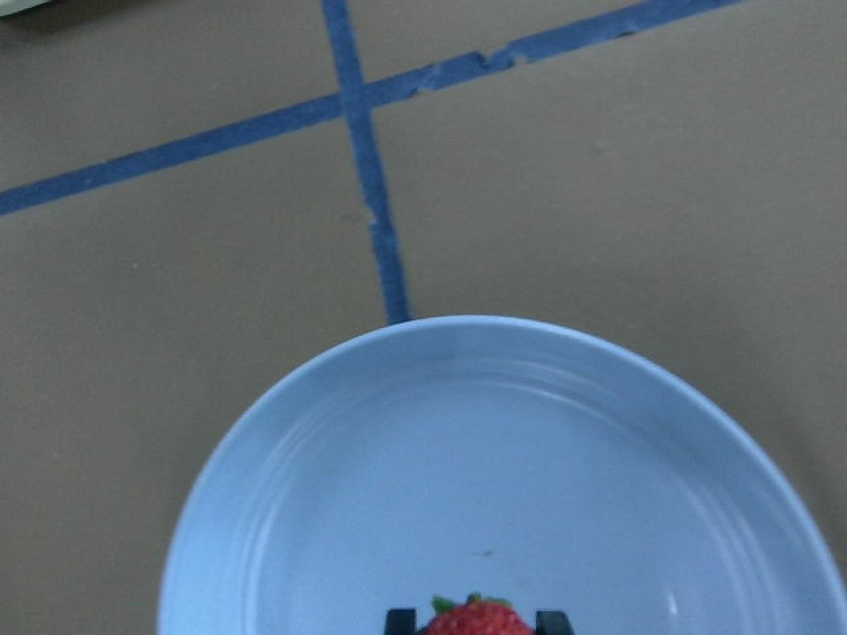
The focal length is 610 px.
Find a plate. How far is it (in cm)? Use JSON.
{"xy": [522, 462], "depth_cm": 20.1}
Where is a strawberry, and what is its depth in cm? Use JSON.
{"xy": [483, 615], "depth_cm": 14.7}
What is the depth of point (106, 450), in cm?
23.5
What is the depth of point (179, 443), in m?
0.229
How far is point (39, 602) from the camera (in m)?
0.235
